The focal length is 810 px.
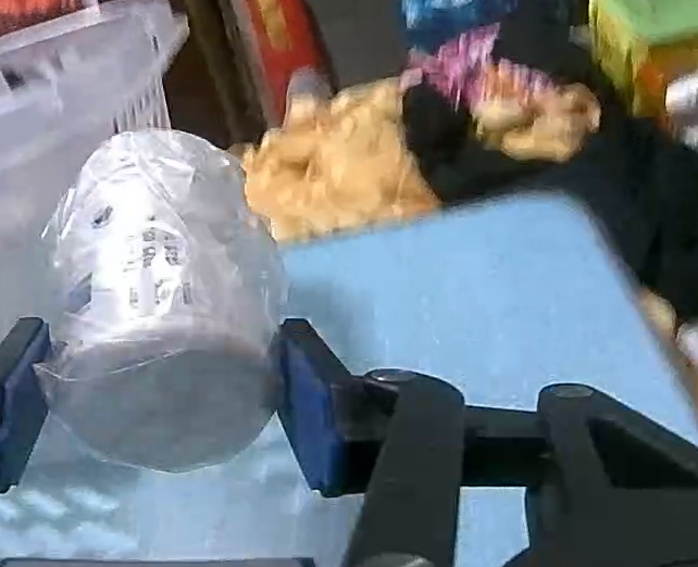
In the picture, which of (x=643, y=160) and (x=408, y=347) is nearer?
(x=408, y=347)

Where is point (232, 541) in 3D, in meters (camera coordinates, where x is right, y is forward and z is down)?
(-0.030, 0.223, 0.074)

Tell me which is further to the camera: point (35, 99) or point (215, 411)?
point (35, 99)

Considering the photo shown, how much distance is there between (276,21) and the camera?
249.3 cm

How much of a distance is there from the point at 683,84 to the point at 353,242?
77.9 cm

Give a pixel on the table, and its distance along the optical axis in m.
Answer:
(478, 300), 0.309 m

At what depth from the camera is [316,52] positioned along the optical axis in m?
2.589

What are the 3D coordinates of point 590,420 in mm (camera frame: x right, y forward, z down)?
(29, 93, 17)

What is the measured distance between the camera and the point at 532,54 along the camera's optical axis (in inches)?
45.32

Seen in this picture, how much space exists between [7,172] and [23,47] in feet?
0.524

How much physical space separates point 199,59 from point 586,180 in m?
1.754

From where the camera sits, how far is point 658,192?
88.5cm

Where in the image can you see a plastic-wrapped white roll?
(163,278)

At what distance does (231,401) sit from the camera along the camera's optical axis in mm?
127

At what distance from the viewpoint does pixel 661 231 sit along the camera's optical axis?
842 mm

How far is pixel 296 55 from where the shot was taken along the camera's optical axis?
8.366 feet

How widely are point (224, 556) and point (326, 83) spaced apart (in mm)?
2512

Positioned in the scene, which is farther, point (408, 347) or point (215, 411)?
point (408, 347)

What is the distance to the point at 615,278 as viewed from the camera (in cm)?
29.8
